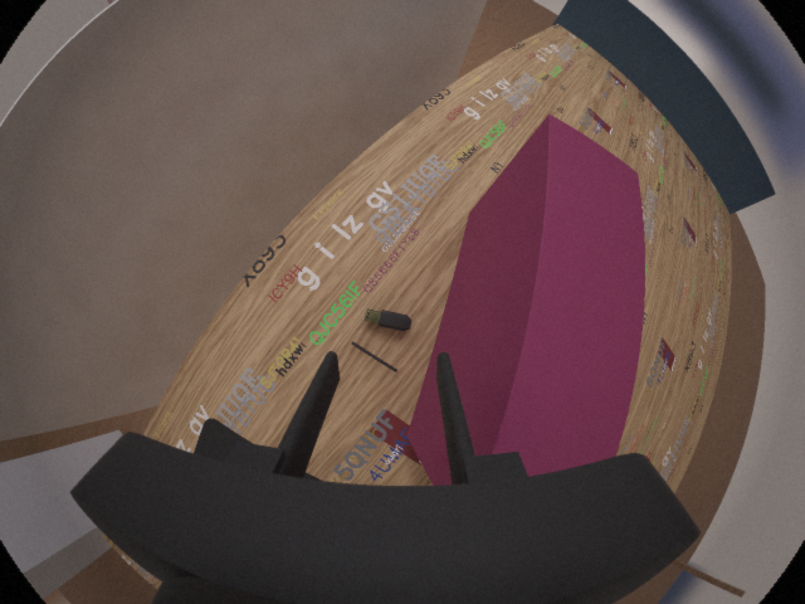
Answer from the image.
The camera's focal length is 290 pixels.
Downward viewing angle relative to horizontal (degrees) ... 78
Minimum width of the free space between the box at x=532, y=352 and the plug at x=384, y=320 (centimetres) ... 3
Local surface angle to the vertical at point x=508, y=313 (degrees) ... 0
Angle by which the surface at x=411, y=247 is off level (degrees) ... 0
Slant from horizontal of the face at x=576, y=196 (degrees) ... 0
